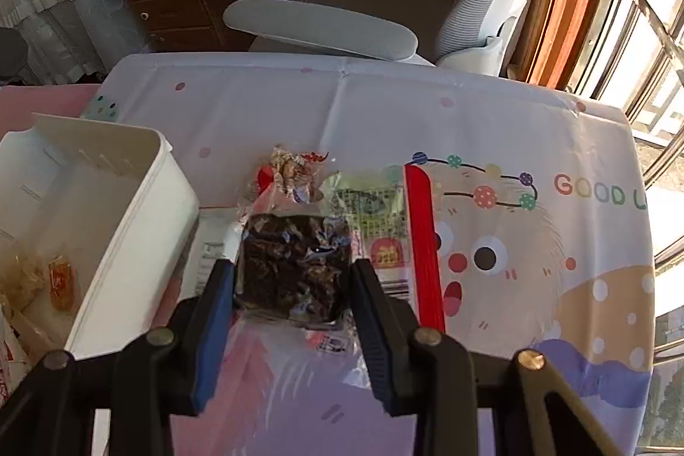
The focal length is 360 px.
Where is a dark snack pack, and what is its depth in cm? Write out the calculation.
Pixel: (291, 270)
Opposite edges: (238, 262), (347, 273)
Size in the image = √((347 - 238)² + (273 - 262)²) = 110 px
Physical size ≈ 3.6 cm
Distance = focal length · physical size / size in the image = 360 · 3.6 / 110 = 11.8 cm
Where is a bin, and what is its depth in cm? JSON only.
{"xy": [139, 218], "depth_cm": 21.5}
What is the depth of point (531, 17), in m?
0.598
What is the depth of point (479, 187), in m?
0.257
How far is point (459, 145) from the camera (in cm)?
28.1
